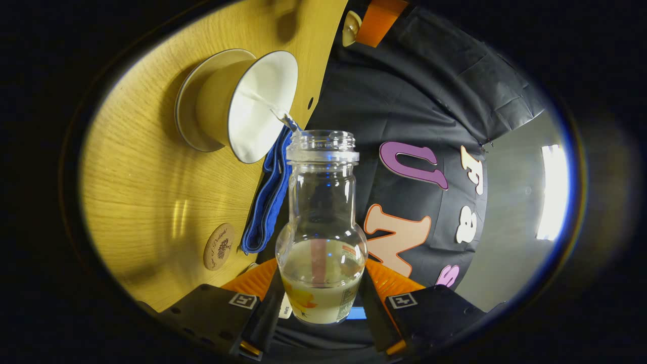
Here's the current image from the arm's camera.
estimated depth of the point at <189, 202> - 122 millimetres
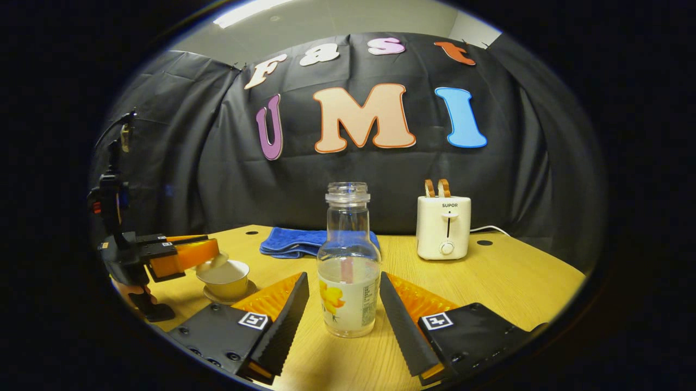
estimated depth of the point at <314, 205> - 676 millimetres
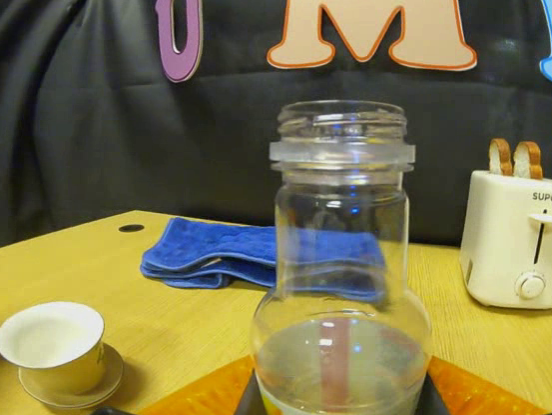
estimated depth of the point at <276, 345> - 92 millimetres
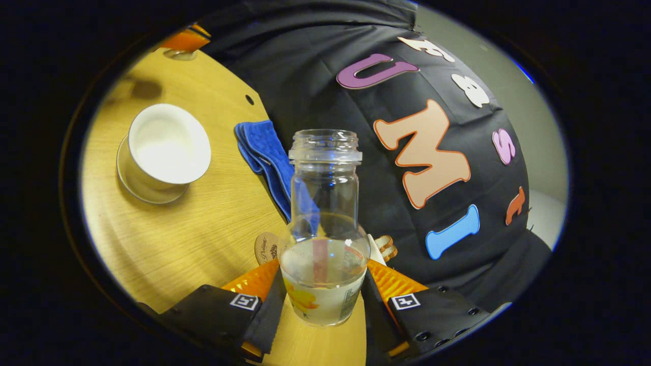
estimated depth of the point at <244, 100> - 459 millimetres
